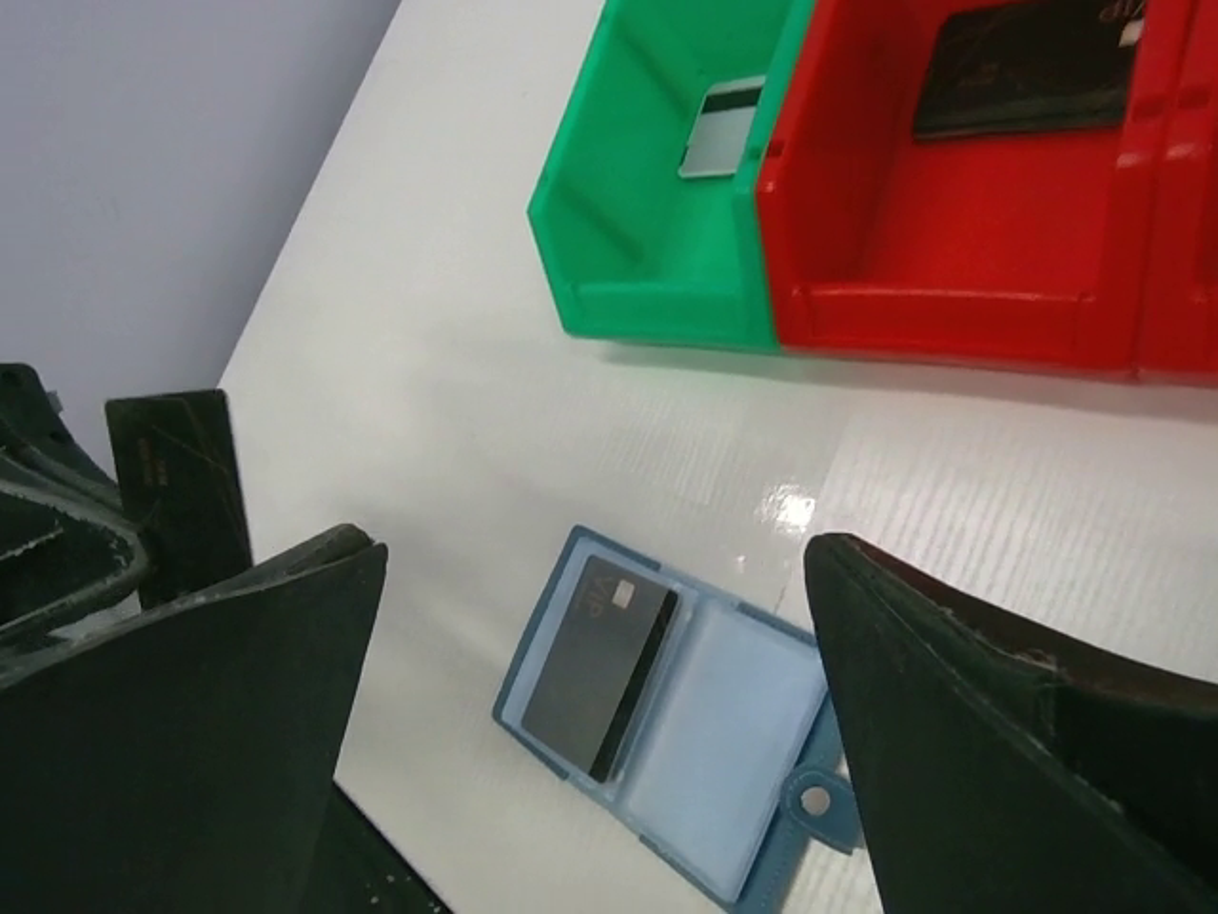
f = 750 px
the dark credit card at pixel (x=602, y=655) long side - 8.5 cm
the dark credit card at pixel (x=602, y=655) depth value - 32.9 cm
